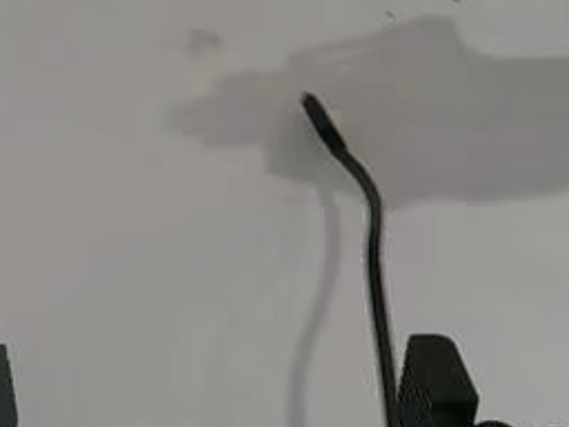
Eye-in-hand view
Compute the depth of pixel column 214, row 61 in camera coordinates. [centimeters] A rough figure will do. 43 centimeters
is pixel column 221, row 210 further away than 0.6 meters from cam no
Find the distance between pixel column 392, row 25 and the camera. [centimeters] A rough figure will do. 42 centimeters
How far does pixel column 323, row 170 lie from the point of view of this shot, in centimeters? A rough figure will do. 37 centimeters
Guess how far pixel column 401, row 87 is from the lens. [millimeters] 393 millimeters
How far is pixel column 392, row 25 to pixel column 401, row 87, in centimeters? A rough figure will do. 4 centimeters
